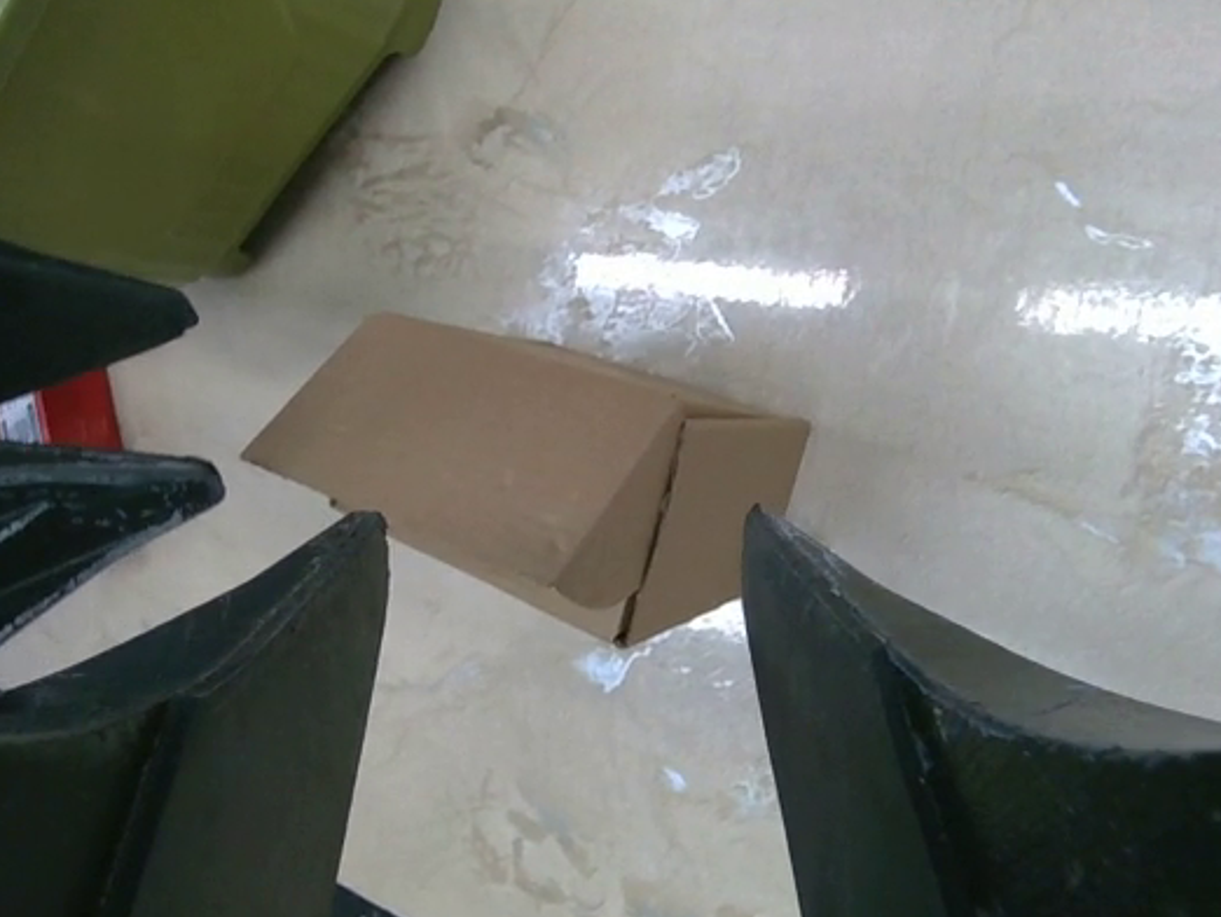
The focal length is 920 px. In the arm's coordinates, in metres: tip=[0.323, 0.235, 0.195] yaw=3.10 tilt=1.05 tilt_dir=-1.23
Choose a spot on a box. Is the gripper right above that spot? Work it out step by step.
Box: at (588, 483)
Going straight down, the gripper lands at: (864, 496)
Gap right in the picture ≈ -0.028 m
Gap up in the picture ≈ 0.006 m
Picture right, in the arm's axes = (cos(yaw), sin(yaw)) = (cos(3.10), sin(3.10)) = (-0.999, 0.042)
Picture up, in the arm's axes = (-sin(yaw), cos(yaw)) = (-0.042, -0.999)
Move = gap right × picture right + gap up × picture up = -0.028 × (-0.999, 0.042) + 0.006 × (-0.042, -0.999) = (0.028, -0.007) m
Target = tip + move = (0.323, 0.235) + (0.028, -0.007) = (0.351, 0.228) m
Length of the move = √(0.028² + (-0.007)²) = 0.029 m
Lined up (within 0.02 m)? 0.029 ≥ 0.02, so no
